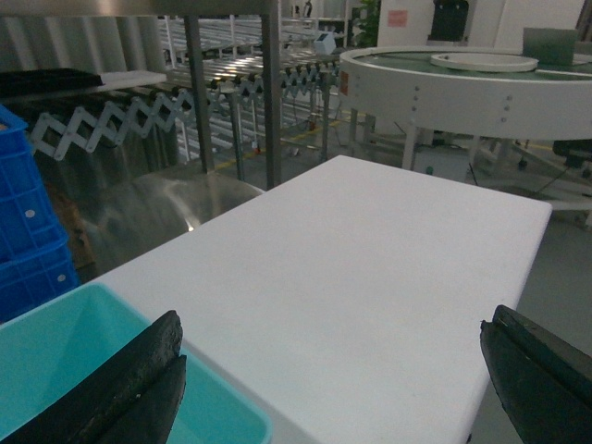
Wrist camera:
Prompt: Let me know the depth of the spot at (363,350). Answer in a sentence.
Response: Relative to the camera, the spot at (363,350) sits at a depth of 41.8 centimetres.

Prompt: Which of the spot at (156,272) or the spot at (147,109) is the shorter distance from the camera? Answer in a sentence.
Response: Of the two, the spot at (156,272) and the spot at (147,109), the one nearest the camera is the spot at (156,272).

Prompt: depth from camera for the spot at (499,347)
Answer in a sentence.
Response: The camera sees the spot at (499,347) at a depth of 9.8 centimetres.

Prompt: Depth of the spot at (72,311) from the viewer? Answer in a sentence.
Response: From where the picture was taken, the spot at (72,311) is about 33.8 centimetres away.

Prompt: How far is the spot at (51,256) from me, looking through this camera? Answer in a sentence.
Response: The camera sees the spot at (51,256) at a depth of 51.0 centimetres.

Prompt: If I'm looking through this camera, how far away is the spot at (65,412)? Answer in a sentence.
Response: The spot at (65,412) is at a depth of 6.6 centimetres.

